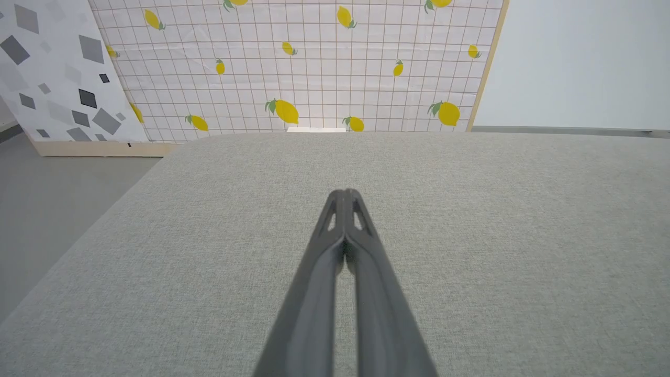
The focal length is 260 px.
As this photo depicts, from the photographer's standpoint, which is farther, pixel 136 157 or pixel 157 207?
pixel 136 157

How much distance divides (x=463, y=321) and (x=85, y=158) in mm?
1386

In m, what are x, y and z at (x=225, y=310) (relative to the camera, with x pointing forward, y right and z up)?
(0.195, -0.081, -0.100)

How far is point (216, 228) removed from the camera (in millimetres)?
262

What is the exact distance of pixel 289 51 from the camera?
0.767 meters

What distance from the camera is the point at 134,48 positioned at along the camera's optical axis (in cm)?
77.1

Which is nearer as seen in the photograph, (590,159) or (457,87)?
(590,159)

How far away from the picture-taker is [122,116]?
2.959 feet

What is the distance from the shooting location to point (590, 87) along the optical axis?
0.958 metres

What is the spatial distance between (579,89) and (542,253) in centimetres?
114.8

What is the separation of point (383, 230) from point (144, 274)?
0.718ft

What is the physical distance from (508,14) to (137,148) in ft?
4.607

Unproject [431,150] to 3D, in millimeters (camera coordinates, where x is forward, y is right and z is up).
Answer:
(372, 143, 42)

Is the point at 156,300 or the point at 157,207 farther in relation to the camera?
the point at 157,207

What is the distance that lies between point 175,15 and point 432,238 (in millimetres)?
885

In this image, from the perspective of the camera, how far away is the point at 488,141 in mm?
393

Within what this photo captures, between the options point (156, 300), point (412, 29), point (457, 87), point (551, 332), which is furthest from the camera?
point (457, 87)

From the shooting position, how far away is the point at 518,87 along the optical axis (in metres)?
0.970

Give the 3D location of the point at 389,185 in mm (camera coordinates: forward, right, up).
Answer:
(306, 68, -7)

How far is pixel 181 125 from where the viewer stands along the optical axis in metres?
0.921

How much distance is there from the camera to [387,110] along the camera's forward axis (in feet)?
2.826

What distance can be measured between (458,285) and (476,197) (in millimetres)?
119

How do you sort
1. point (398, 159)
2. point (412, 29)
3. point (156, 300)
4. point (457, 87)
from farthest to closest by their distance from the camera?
point (457, 87), point (412, 29), point (398, 159), point (156, 300)
